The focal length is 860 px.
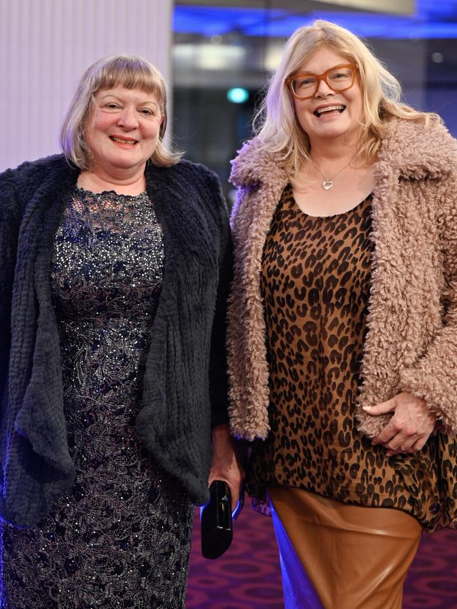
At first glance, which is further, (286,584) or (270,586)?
(270,586)

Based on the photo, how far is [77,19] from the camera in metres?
3.90

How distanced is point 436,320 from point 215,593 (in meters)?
1.64

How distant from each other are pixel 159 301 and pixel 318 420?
18.7 inches

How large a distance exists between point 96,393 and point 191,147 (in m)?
7.71

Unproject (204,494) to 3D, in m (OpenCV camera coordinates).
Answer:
(-0.06, 0.45, 2.03)

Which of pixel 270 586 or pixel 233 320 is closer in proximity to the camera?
pixel 233 320

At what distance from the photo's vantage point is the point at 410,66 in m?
8.67

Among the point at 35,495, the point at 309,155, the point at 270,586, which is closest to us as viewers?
the point at 35,495

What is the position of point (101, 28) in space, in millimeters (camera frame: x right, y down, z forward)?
(-580, -1260, 3934)

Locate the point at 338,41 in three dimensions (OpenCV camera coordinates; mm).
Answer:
(270, -644, 2104)

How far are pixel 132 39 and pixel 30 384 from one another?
2.51 metres

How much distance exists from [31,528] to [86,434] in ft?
0.82

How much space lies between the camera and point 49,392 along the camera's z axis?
1891mm

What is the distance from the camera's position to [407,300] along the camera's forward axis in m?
1.97

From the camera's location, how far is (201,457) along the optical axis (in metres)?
2.06

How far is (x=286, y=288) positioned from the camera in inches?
81.7

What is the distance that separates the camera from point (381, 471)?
2.00 m

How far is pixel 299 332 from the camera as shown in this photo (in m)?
2.07

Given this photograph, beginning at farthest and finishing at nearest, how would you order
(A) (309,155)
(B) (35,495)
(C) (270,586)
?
(C) (270,586), (A) (309,155), (B) (35,495)

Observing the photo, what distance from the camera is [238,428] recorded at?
2.17 meters

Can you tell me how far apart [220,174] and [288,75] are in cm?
707
